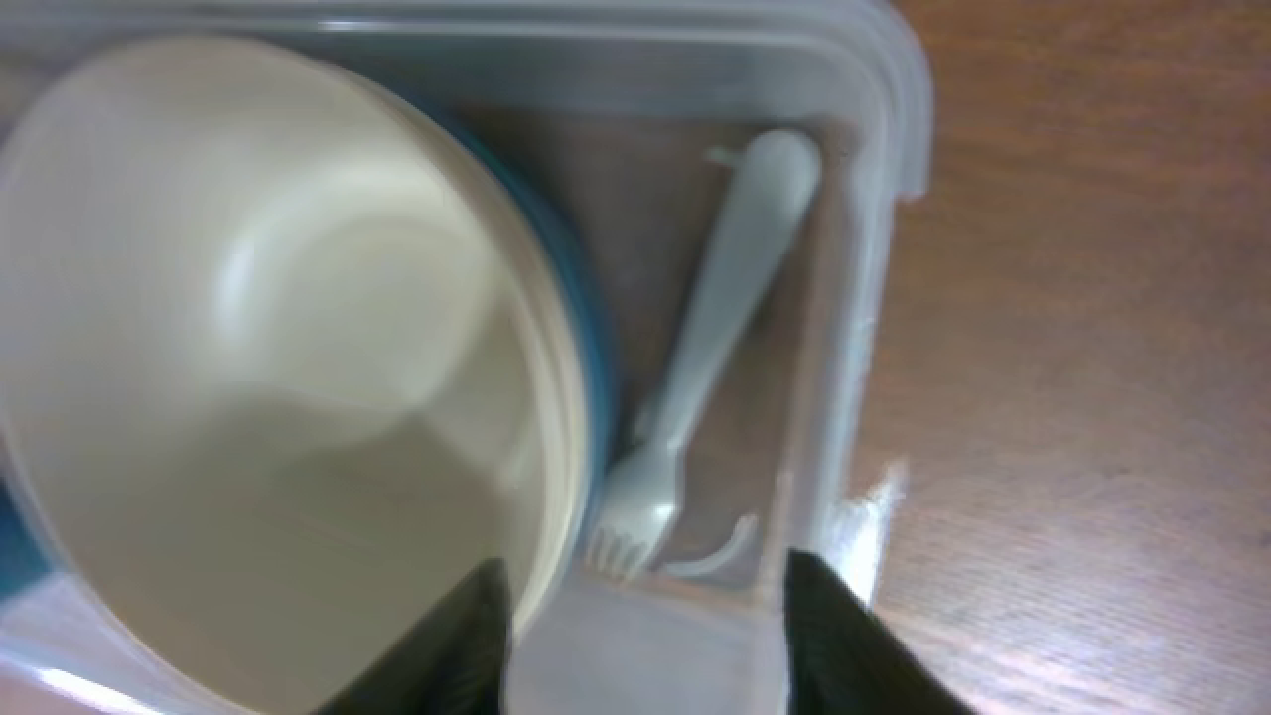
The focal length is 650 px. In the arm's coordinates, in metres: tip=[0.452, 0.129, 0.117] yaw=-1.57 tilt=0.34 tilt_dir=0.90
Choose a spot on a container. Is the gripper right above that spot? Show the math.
Container: at (606, 90)
Where the gripper would land: (731, 381)
Offset right in the image ≈ -0.042 m
Offset up in the image ≈ 0.091 m
Image right, in the arm's axes = (cos(yaw), sin(yaw)) = (cos(-1.57), sin(-1.57)) = (0.001, -1.000)
Image up, in the arm's axes = (-sin(yaw), cos(yaw)) = (1.000, 0.001)
Move = offset right * image right + offset up * image up = -0.042 * (0.001, -1.000) + 0.091 * (1.000, 0.001) = (0.091, 0.042) m
Goal = tip + move = (0.452, 0.129) + (0.091, 0.042) = (0.543, 0.171) m
Length of the move = sqrt(0.091^2 + 0.042^2) = 0.100 m
Lined up (within 0.02 m)? 0.100 >= 0.02, so no
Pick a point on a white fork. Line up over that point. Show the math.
White fork: at (779, 167)
Where the gripper would land: (731, 381)
Offset right in the image ≈ 0.012 m
Offset up in the image ≈ 0.067 m
Image right, in the arm's axes = (cos(yaw), sin(yaw)) = (cos(-1.57), sin(-1.57)) = (0.001, -1.000)
Image up, in the arm's axes = (-sin(yaw), cos(yaw)) = (1.000, 0.001)
Move = offset right * image right + offset up * image up = 0.012 * (0.001, -1.000) + 0.067 * (1.000, 0.001) = (0.067, -0.012) m
Goal = tip + move = (0.452, 0.129) + (0.067, -0.012) = (0.519, 0.117) m
Length of the move = sqrt(0.067^2 + (-0.012)^2) = 0.068 m
Lined up before the move (within 0.02 m)? 0.068 >= 0.02, so no
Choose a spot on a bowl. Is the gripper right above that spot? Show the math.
Bowl: at (292, 384)
Where the gripper would land: (731, 381)
Offset right in the image ≈ -0.147 m
Offset up in the image ≈ -0.005 m
Image right, in the arm's axes = (cos(yaw), sin(yaw)) = (cos(-1.57), sin(-1.57)) = (0.001, -1.000)
Image up, in the arm's axes = (-sin(yaw), cos(yaw)) = (1.000, 0.001)
Move = offset right * image right + offset up * image up = -0.147 * (0.001, -1.000) + (-0.005) * (1.000, 0.001) = (-0.005, 0.147) m
Goal = tip + move = (0.452, 0.129) + (-0.005, 0.147) = (0.447, 0.276) m
Length of the move = sqrt((-0.005)^2 + 0.147^2) = 0.147 m
Lined up (within 0.02 m)? 0.147 >= 0.02, so no
